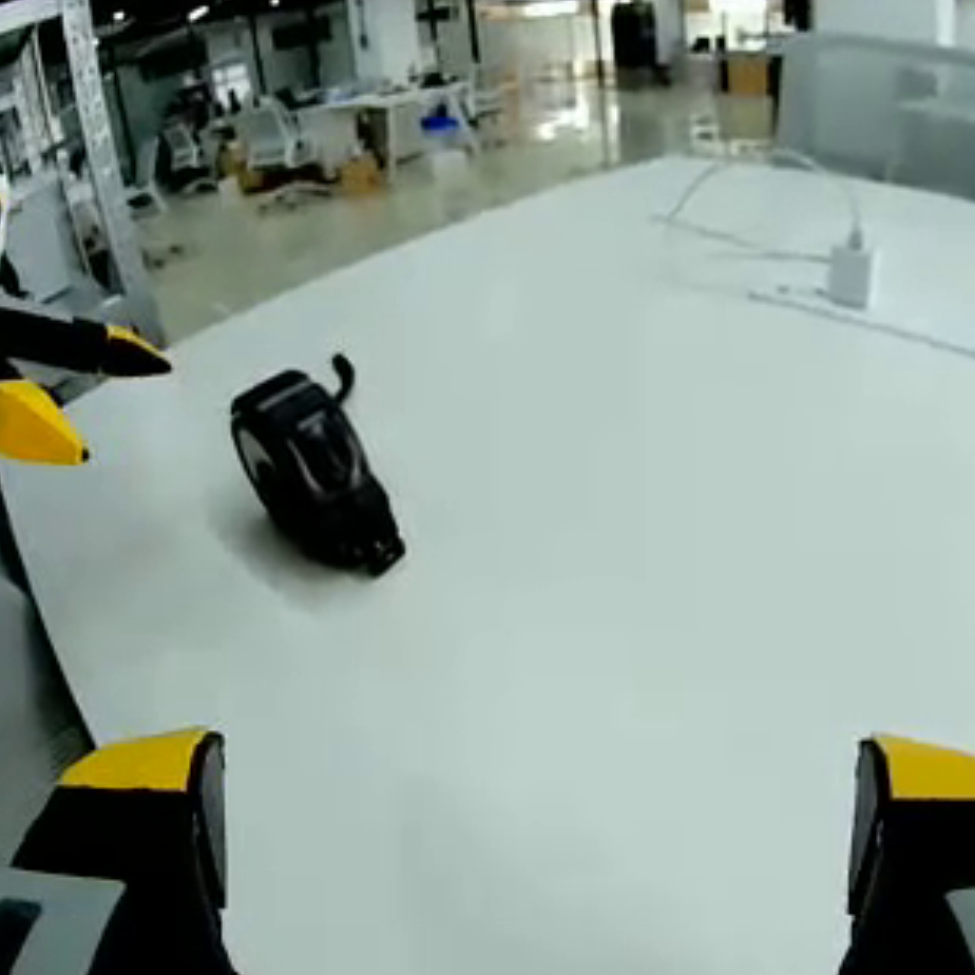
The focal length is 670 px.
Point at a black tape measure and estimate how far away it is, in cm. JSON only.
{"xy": [302, 457], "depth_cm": 29.6}
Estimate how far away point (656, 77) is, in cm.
469.4
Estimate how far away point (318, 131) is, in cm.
426.6
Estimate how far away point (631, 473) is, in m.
0.36
